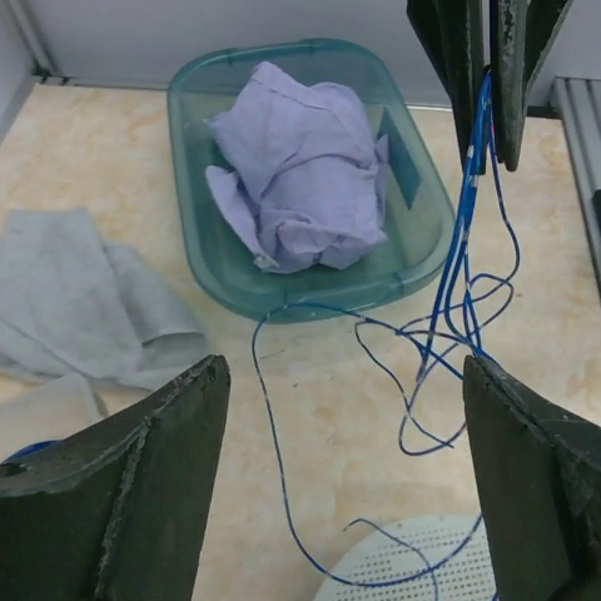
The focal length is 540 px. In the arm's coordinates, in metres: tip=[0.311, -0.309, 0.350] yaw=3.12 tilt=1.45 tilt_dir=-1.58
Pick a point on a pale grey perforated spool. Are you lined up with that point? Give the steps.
Pale grey perforated spool: at (377, 562)
Going straight down, the gripper lands at: (361, 539)
Gap right in the picture ≈ 0.010 m
Gap up in the picture ≈ -0.015 m
Picture right, in the arm's axes = (cos(yaw), sin(yaw)) = (cos(3.12), sin(3.12)) = (-1.000, 0.022)
Picture up, in the arm's axes = (-sin(yaw), cos(yaw)) = (-0.022, -1.000)
Move = gap right × picture right + gap up × picture up = 0.010 × (-1.000, 0.022) + (-0.015) × (-0.022, -1.000) = (-0.010, 0.015) m
New position = tip + move = (0.311, -0.309) + (-0.010, 0.015) = (0.301, -0.294) m
Length of the move = √((-0.010)² + 0.015²) = 0.018 m
Lined up (within 0.02 m)? 0.018 < 0.02, so yes
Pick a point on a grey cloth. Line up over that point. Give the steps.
Grey cloth: at (87, 316)
Going straight down, the gripper lands at: (361, 539)
Gap right in the picture ≈ -0.246 m
Gap up in the picture ≈ 0.188 m
Picture right, in the arm's axes = (cos(yaw), sin(yaw)) = (cos(3.12), sin(3.12)) = (-1.000, 0.022)
Picture up, in the arm's axes = (-sin(yaw), cos(yaw)) = (-0.022, -1.000)
Move = gap right × picture right + gap up × picture up = -0.246 × (-1.000, 0.022) + 0.188 × (-0.022, -1.000) = (0.242, -0.193) m
New position = tip + move = (0.311, -0.309) + (0.242, -0.193) = (0.553, -0.502) m
Length of the move = √(0.242² + (-0.193)²) = 0.310 m
Lined up before moving (within 0.02 m)? 0.310 ≥ 0.02, so no
